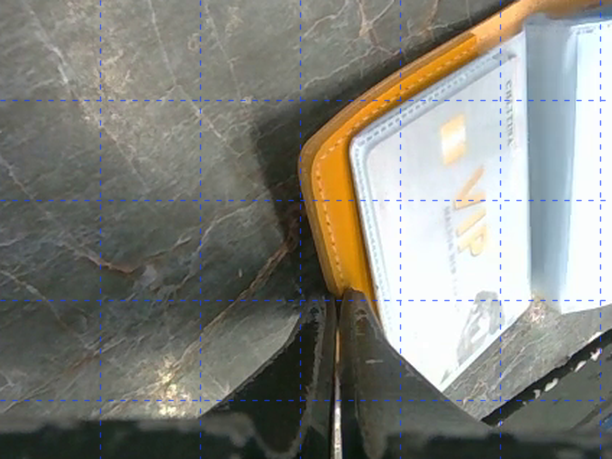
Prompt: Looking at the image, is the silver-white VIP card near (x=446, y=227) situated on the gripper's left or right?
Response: right

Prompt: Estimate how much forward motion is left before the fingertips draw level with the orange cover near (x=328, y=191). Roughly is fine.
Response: approx. 7 millimeters

